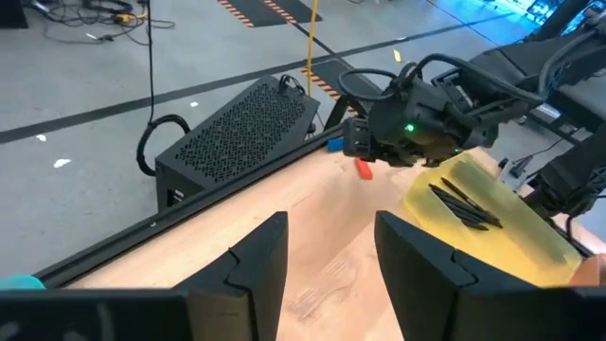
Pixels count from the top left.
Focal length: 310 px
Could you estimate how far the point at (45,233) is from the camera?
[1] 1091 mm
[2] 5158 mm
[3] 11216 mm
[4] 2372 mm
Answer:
1
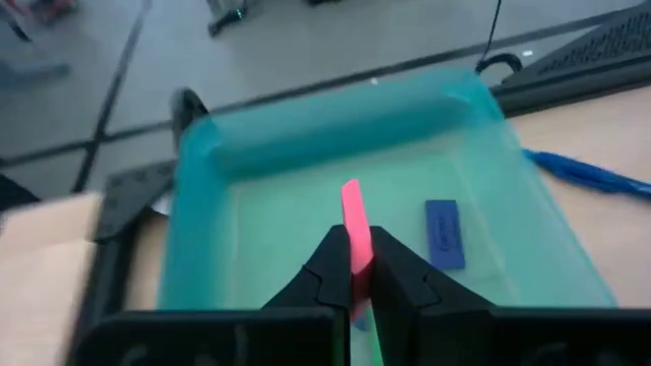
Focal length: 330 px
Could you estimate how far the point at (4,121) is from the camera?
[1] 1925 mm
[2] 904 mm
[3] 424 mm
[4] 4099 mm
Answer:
1
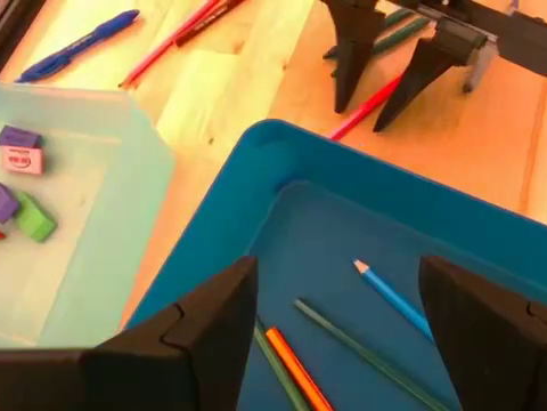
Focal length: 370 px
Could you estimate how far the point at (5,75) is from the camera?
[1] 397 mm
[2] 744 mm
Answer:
1
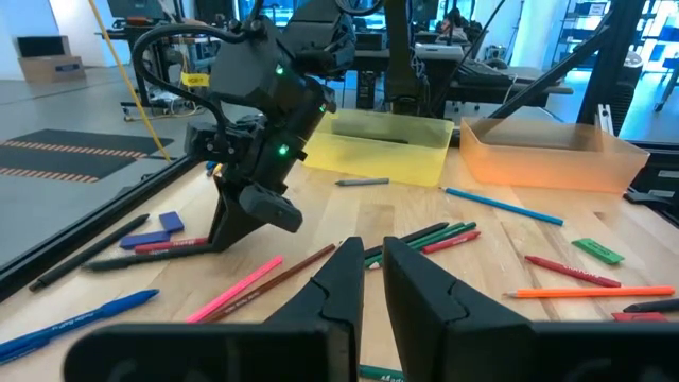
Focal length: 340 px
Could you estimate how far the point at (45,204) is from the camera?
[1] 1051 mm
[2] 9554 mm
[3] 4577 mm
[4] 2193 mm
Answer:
4
